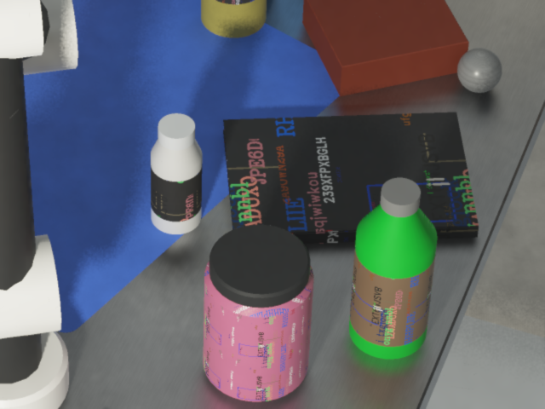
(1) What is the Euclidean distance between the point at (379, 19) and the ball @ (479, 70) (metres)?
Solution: 0.11
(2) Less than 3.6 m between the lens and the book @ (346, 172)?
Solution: yes
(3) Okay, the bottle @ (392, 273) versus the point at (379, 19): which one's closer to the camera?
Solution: bottle @ (392, 273)
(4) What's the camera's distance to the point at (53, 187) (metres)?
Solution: 2.10
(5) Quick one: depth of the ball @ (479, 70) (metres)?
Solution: 2.18
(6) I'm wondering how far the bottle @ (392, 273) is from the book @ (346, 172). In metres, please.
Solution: 0.22
